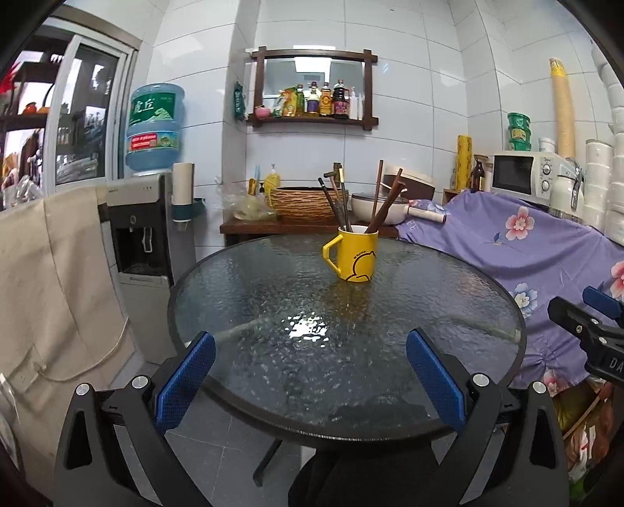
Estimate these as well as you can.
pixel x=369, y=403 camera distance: 21.4 cm
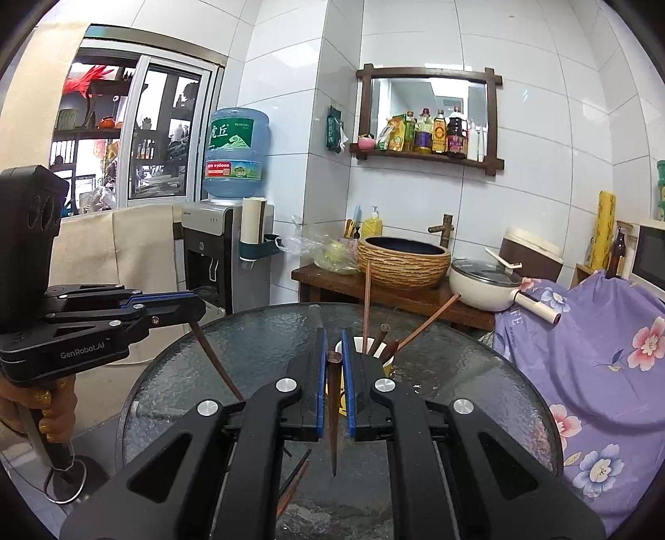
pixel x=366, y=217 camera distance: 133.4 cm
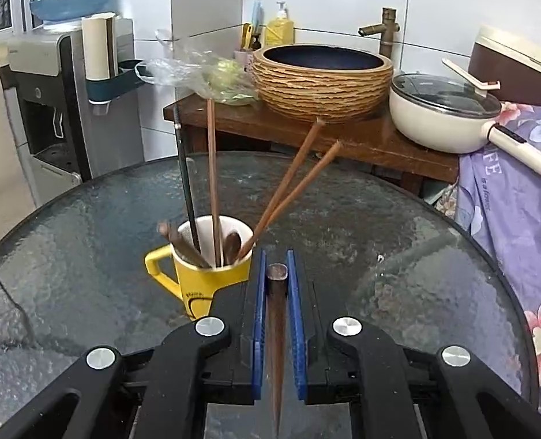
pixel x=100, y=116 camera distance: 92.5 cm
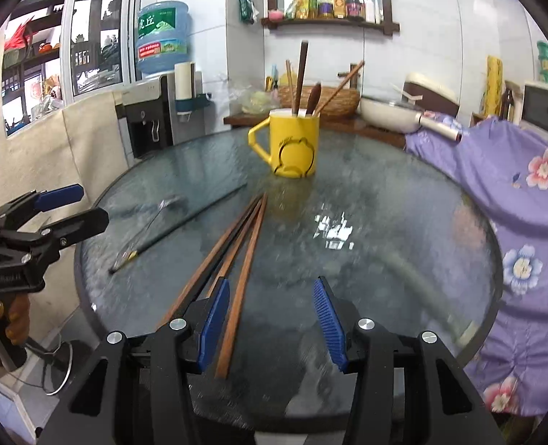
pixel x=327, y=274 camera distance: 20.2 cm
